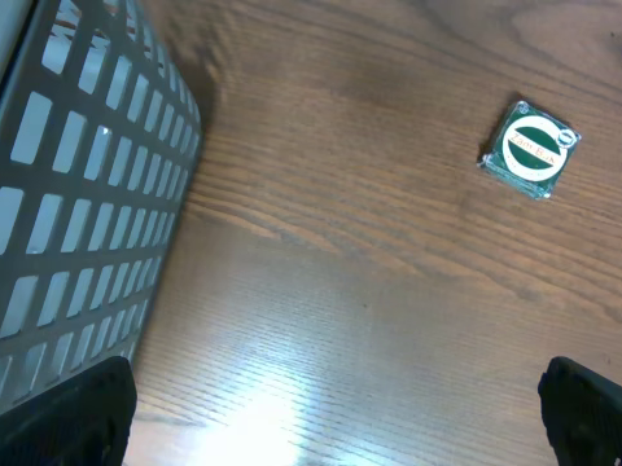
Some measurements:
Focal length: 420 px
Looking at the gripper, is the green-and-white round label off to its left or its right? Right, no doubt.
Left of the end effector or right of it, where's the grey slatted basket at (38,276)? For the grey slatted basket, it's left.
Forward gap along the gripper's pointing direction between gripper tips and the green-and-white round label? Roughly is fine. 29 centimeters more.
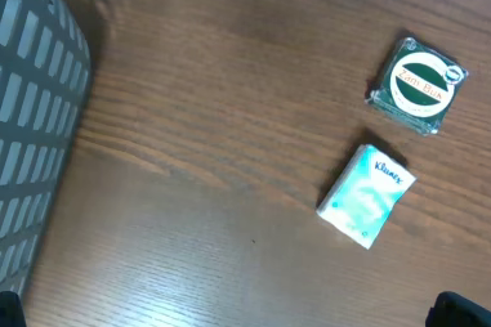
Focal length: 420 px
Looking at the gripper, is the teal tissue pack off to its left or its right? Right, no doubt.
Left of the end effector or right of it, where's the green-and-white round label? For the green-and-white round label, it's right.
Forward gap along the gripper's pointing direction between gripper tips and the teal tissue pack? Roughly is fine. 24 centimeters more.
